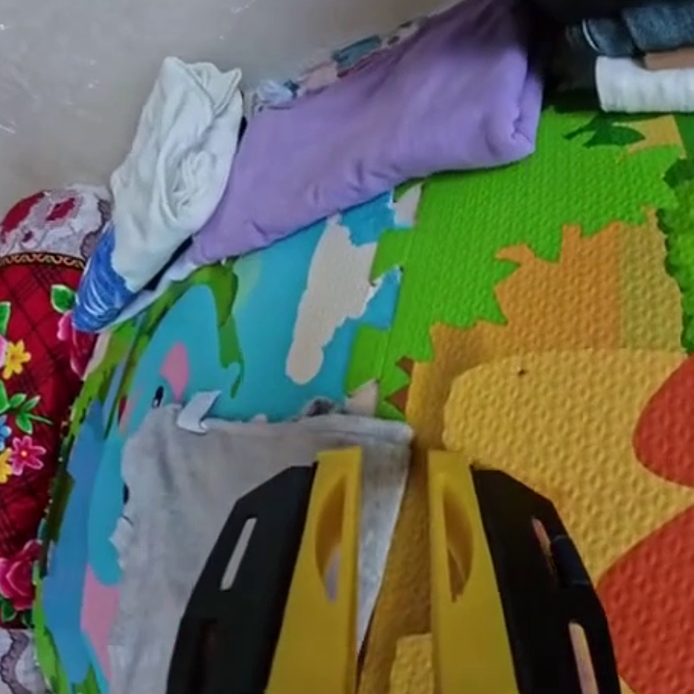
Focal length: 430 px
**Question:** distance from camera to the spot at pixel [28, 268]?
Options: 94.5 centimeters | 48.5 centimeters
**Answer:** 94.5 centimeters

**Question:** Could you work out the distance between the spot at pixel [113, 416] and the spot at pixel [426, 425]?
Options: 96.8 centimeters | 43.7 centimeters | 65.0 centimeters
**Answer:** 65.0 centimeters

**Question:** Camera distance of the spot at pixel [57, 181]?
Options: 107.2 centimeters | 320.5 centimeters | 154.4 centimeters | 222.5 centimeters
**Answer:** 107.2 centimeters

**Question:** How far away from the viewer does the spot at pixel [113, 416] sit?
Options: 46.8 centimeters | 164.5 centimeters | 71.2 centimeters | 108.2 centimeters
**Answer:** 71.2 centimeters

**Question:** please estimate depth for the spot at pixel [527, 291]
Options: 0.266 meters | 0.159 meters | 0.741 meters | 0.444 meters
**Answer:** 0.266 meters

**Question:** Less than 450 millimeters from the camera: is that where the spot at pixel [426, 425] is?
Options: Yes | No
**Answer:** Yes

